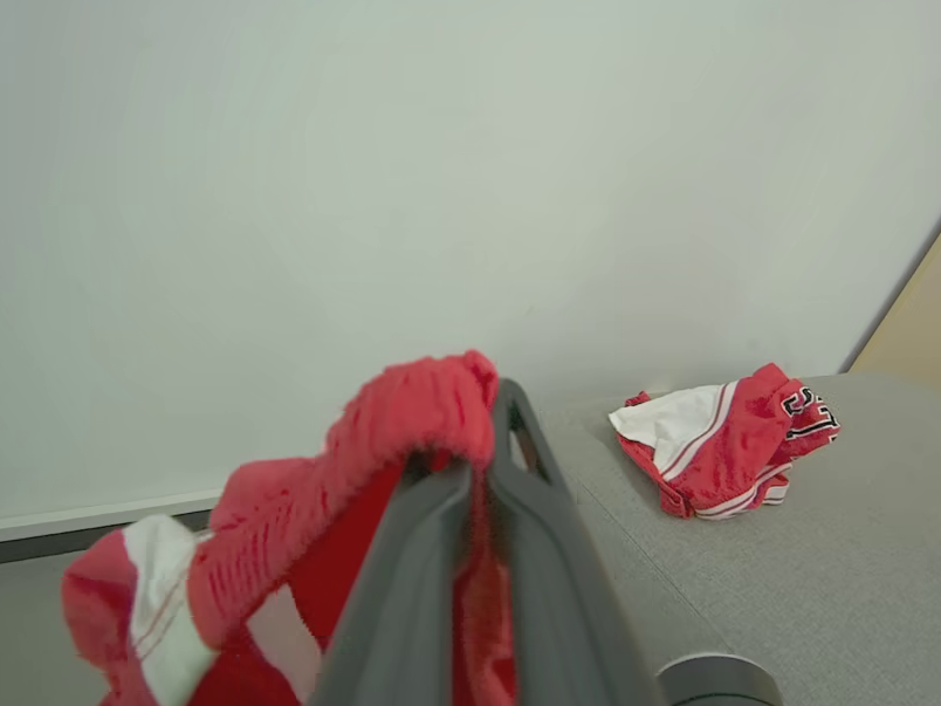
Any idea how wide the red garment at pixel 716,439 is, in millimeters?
133 mm.
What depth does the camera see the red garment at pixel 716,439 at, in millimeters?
588 mm.
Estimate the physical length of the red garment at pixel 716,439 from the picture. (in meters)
0.196 m.
